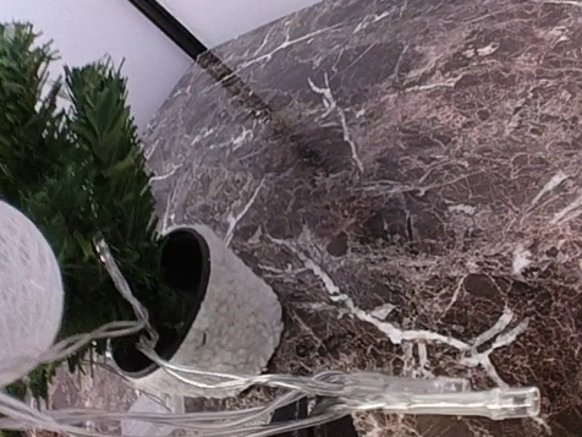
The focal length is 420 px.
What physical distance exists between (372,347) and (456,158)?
0.12 metres

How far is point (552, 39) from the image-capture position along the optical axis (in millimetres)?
218

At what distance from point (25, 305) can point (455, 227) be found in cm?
19.3

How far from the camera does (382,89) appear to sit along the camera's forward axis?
12.37 inches

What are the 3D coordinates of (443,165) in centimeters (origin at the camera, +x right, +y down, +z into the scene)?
(8.9, -3.0, 23.4)

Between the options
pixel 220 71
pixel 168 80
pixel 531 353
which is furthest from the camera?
pixel 168 80

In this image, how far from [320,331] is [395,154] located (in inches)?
4.80

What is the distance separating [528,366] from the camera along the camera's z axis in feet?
0.48

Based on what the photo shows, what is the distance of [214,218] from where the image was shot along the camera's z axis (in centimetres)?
38.0

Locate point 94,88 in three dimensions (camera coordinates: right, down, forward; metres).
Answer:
(-0.092, -0.059, 0.174)

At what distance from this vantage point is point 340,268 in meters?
0.25

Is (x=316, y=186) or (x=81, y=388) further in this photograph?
(x=81, y=388)

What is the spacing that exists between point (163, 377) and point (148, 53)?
2.474 feet

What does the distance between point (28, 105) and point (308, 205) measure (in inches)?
7.96

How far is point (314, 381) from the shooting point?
8.43 inches

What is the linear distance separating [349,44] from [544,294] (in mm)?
318

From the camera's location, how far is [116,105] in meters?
0.18

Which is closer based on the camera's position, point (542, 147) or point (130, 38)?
point (542, 147)

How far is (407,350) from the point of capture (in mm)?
189

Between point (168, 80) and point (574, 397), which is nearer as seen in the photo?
point (574, 397)

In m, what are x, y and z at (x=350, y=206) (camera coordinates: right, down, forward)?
(0.038, -0.008, 0.269)

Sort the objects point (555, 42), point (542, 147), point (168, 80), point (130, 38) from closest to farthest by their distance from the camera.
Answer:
point (542, 147) < point (555, 42) < point (130, 38) < point (168, 80)

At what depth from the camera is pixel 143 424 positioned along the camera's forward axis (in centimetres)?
28.1
